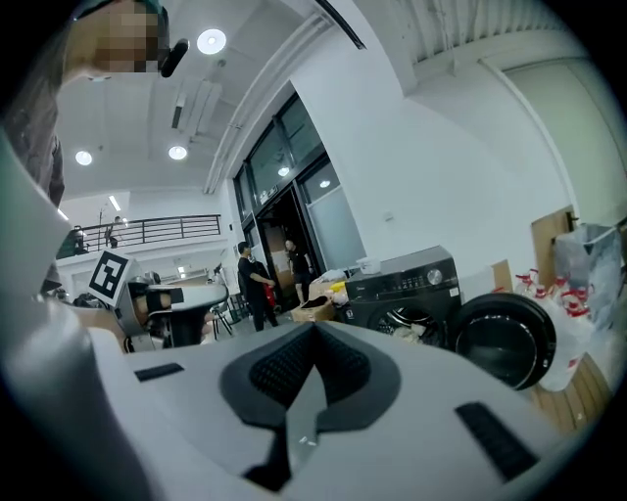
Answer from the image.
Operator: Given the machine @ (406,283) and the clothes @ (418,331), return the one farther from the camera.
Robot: The clothes is more distant.
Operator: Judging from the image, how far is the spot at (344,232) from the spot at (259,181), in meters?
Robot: Estimated: 2.97 meters.
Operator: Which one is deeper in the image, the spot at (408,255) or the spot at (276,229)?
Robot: The spot at (276,229) is more distant.
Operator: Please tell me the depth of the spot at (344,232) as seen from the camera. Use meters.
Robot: That's 2.21 meters.
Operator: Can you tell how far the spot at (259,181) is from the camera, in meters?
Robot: The camera is 3.74 meters from the spot at (259,181).
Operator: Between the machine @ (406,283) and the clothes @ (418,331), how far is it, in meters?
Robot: About 0.45 meters apart.
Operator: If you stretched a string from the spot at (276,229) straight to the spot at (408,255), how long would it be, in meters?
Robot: Around 3.36 meters, point to point.
